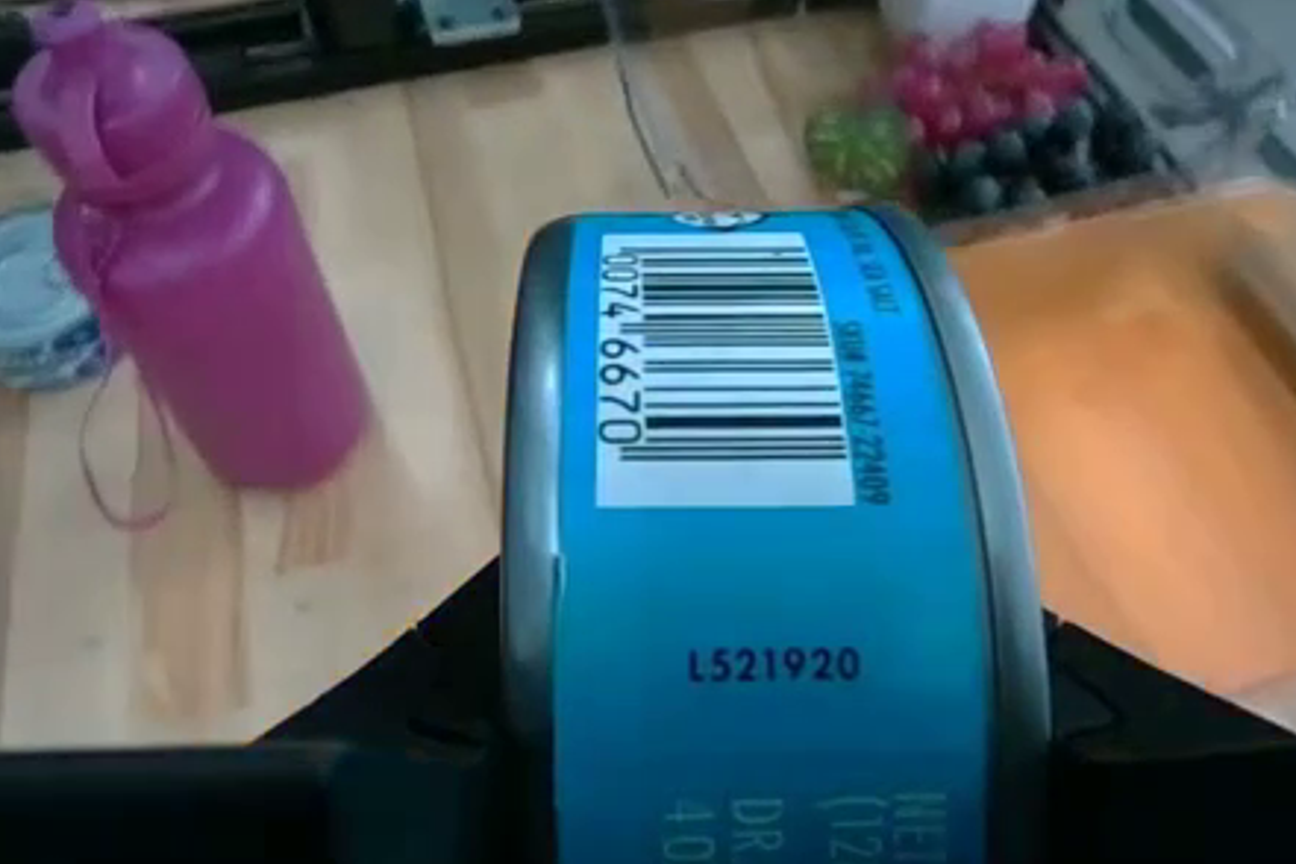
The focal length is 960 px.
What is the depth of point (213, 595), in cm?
36.3
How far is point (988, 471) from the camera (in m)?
0.062
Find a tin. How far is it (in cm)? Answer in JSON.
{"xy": [4, 307], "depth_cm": 40.4}
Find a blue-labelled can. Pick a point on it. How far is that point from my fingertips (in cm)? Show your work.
Where the fingertips would meet: at (725, 555), depth ≈ 10.9 cm
Blue-labelled can: at (774, 645), depth ≈ 5.7 cm
Ahead = object depth - fingertip depth = 5.7 - 10.9 = -5.2 cm
Right of the fingertips ≈ -0.2 cm
Down from the fingertips ≈ -0.3 cm
Distance = sqrt(ahead^2 + right^2 + down^2) = sqrt((-5.2)^2 + (-0.2)^2 + (-0.3)^2) = 5.2 cm
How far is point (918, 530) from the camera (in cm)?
6.0
